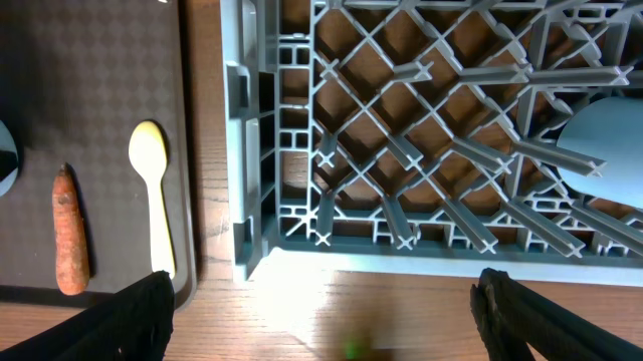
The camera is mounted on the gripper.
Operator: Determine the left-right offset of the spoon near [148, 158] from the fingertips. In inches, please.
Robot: 6.1in left
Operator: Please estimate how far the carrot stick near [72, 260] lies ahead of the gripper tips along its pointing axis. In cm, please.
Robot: Around 17.6cm
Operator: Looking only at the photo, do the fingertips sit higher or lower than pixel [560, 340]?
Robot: Higher
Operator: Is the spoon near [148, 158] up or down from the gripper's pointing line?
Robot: Down
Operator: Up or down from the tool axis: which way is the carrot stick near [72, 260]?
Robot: Down
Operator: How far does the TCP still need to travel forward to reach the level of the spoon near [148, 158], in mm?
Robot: Around 203mm
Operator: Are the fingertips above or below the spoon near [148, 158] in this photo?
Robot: Below
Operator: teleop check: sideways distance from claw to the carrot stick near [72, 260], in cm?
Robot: 23.7cm left
